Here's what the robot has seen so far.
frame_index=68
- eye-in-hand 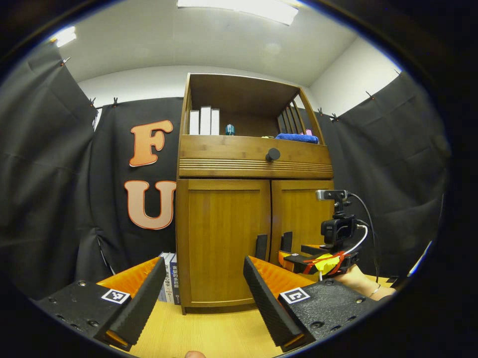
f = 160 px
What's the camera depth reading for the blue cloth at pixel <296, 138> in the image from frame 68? It's about 58.5 cm away.
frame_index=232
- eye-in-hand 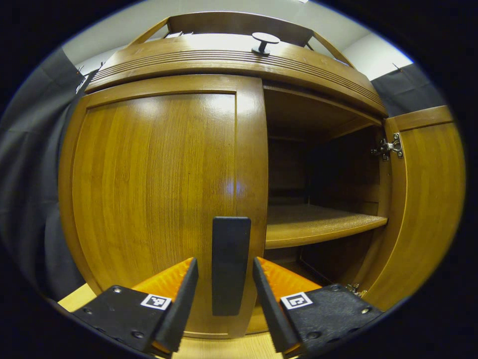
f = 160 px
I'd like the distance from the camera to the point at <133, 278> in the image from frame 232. Its depth is about 12.9 cm.
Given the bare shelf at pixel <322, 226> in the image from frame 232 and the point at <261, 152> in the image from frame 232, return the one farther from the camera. The bare shelf at pixel <322, 226> in the image from frame 232 is more distant.
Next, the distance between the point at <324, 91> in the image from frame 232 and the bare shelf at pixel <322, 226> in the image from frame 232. My estimate is 23.9 cm.
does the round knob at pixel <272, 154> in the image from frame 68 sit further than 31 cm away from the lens Yes.
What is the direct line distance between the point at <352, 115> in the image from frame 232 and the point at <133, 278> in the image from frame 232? Approximately 44.2 cm.
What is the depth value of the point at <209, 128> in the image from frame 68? Depth: 56.3 cm.
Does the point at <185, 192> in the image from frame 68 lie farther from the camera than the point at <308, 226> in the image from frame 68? No.
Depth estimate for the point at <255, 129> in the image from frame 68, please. Roughly 95.3 cm.
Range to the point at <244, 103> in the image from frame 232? About 15.9 cm from the camera.
